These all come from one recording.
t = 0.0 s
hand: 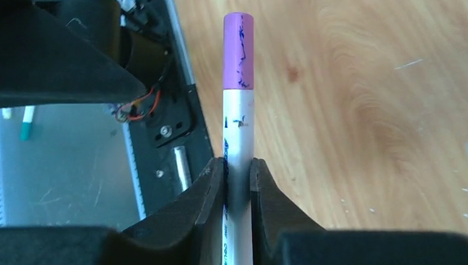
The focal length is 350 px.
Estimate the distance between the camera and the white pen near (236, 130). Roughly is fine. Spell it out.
one hundred thirty-seven millimetres

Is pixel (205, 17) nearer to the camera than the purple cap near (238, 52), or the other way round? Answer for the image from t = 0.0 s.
the purple cap near (238, 52)

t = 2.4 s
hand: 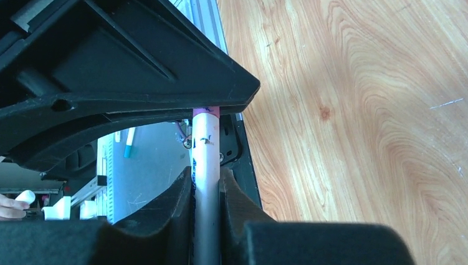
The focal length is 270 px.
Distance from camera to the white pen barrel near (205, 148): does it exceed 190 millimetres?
nope

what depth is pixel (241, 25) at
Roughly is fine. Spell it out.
four hundred thirty-one millimetres

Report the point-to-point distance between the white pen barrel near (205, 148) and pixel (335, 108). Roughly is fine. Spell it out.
two hundred twenty-one millimetres

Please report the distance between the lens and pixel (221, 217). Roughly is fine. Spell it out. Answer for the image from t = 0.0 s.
one hundred twenty-one millimetres

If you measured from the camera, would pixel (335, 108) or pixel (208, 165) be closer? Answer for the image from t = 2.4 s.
pixel (208, 165)

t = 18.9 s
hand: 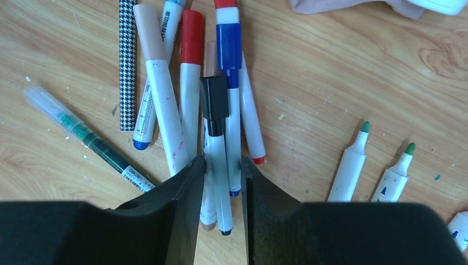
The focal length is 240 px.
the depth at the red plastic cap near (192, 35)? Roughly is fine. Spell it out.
one hundred thirty-nine millimetres

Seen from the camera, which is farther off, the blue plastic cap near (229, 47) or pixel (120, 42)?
pixel (120, 42)

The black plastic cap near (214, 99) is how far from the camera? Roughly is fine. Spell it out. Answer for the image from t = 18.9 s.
one hundred twenty-five millimetres

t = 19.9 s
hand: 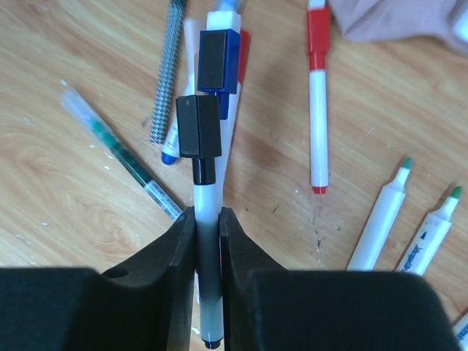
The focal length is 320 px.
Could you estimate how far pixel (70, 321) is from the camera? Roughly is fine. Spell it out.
thirty-one millimetres

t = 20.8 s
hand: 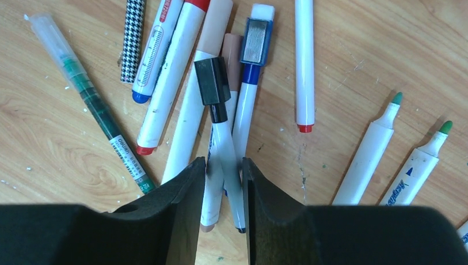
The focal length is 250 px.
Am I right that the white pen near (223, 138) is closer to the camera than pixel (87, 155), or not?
yep

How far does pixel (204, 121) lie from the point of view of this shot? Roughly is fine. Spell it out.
one hundred fifty-four millimetres

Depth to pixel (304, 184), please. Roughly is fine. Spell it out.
one hundred fifty-six millimetres

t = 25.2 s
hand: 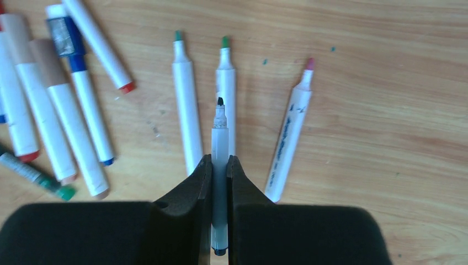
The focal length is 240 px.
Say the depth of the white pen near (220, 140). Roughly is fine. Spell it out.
one hundred twenty-two millimetres

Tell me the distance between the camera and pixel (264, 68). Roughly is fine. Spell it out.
one hundred sixty-three millimetres

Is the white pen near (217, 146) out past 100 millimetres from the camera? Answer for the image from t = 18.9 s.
yep

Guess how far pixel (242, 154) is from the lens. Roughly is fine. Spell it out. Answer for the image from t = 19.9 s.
two hundred millimetres

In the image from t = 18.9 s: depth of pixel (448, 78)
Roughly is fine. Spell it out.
one hundred forty millimetres

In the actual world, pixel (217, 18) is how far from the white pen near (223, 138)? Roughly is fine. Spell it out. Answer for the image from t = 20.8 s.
sixty-six millimetres

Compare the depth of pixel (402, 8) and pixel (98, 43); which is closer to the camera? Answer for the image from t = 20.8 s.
pixel (402, 8)

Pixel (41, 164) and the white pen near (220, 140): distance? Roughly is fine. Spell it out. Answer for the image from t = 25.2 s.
one hundred sixty-five millimetres

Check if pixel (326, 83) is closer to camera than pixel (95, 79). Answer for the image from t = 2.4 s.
nope

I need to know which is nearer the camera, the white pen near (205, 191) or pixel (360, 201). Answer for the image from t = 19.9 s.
the white pen near (205, 191)

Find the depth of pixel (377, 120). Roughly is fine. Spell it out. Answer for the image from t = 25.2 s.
one hundred seventy-one millimetres

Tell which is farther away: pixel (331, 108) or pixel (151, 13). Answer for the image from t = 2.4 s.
pixel (331, 108)

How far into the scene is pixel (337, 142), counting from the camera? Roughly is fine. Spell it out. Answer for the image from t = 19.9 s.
one hundred ninety-one millimetres

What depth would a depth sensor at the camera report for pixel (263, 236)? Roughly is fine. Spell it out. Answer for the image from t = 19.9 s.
two hundred four millimetres

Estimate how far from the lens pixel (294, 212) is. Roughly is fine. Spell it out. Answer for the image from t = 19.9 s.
two hundred millimetres

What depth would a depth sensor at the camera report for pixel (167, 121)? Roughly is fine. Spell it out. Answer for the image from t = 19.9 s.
two hundred two millimetres

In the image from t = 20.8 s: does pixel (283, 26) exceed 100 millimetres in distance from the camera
yep

